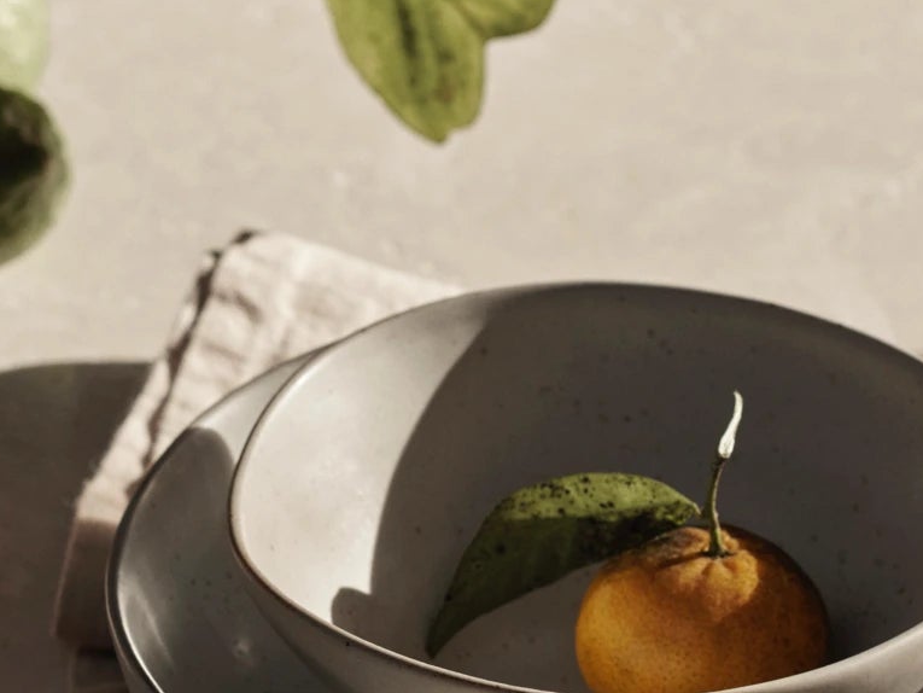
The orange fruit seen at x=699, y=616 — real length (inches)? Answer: ~2.0 in
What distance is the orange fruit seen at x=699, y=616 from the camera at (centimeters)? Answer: ~73.4 cm
